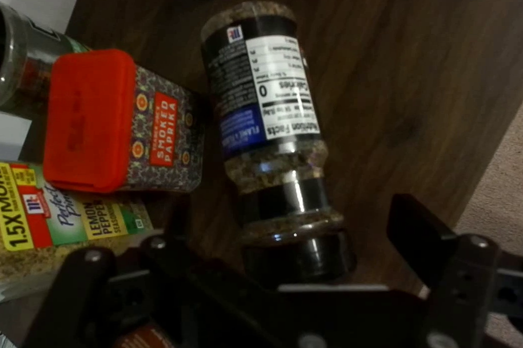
From the image, the width of the small red-lidded rectangular container located at 124,145 is estimated at six centimetres.
The maximum extent of the small red-lidded rectangular container located at 124,145 is roughly nine centimetres.
The small red-lidded rectangular container located at 124,145 sits sixteen centimetres from the camera.
